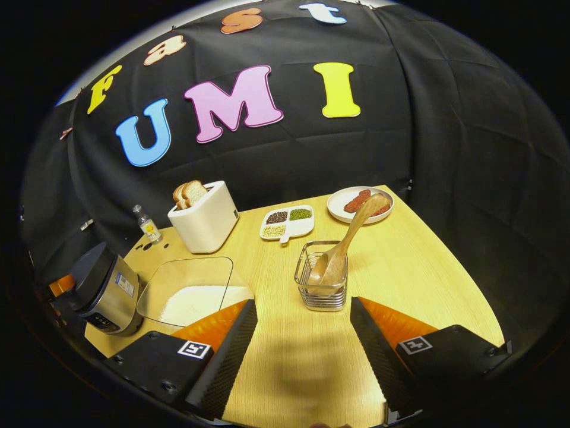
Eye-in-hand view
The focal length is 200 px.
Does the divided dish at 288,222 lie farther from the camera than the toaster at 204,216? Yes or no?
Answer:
yes
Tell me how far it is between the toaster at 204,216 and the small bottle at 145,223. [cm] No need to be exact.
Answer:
Roughly 37 centimeters in a straight line.
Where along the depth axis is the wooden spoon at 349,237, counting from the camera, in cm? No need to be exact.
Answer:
Maybe 27 centimeters.
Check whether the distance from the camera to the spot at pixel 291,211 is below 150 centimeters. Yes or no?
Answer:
yes
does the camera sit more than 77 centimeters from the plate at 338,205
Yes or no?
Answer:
no
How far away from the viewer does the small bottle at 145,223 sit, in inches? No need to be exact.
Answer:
Roughly 24 inches.
